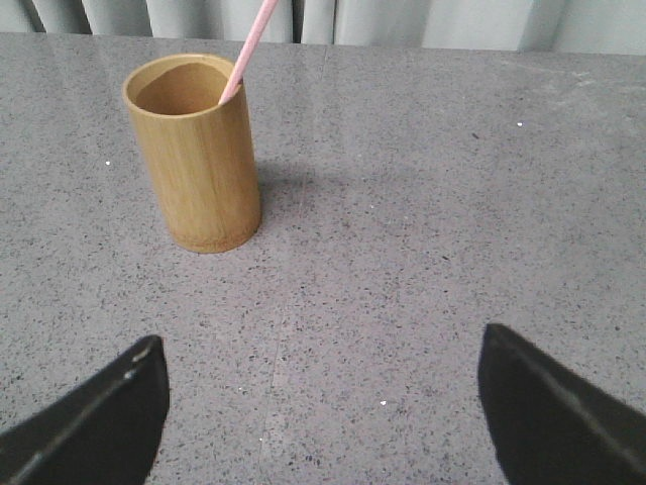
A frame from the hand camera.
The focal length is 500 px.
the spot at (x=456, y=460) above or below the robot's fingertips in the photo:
Below.
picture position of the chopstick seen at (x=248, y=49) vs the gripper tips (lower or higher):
Higher.
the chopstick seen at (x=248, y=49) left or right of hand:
Left.
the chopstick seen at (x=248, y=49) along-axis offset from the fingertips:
0.227 m.
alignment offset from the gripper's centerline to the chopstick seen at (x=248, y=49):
0.048 m to the left; 0.068 m up.
